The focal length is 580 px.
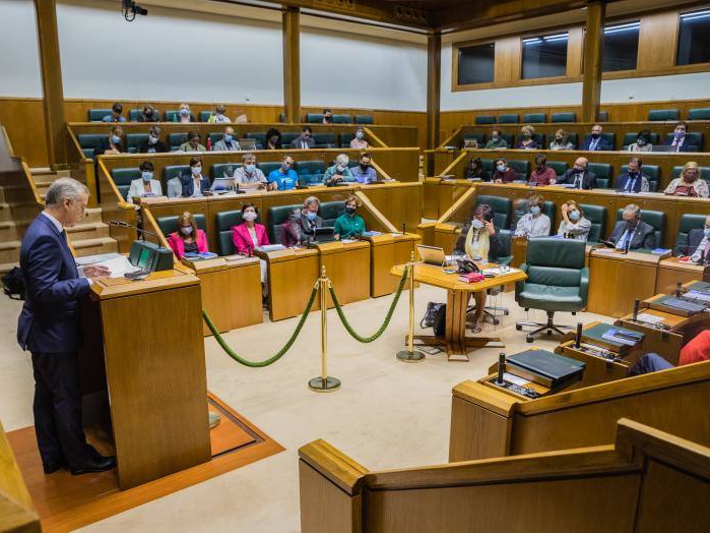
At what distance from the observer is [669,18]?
11217mm

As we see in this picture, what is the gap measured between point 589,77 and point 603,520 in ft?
34.8

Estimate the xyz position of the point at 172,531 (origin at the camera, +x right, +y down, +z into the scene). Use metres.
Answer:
(-0.88, 1.27, 2.79)

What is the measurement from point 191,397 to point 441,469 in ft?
6.89

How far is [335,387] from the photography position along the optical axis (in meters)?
4.37

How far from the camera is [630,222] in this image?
6133 millimetres

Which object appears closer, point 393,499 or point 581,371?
point 393,499

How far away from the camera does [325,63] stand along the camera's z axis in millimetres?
13715

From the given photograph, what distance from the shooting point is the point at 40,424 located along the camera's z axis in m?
3.03

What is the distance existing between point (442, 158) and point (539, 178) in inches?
120

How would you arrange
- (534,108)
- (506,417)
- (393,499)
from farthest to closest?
(534,108) → (506,417) → (393,499)

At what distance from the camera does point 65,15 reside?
1007 centimetres

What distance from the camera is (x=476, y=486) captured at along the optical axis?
1.33 meters

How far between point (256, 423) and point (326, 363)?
1044 mm

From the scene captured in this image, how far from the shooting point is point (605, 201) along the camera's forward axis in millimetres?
6672

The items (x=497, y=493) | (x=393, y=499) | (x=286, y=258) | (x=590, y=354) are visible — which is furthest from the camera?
(x=286, y=258)

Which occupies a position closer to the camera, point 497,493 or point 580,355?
point 497,493

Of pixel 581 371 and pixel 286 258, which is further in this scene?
pixel 286 258

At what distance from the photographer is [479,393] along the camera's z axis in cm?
233

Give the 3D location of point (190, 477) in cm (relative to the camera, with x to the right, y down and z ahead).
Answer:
(-90, 116, 319)

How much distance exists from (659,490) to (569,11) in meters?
13.1

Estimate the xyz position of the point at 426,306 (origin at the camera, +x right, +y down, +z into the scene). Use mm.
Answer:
(784, 443, 6466)

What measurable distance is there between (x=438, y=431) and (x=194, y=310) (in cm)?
174
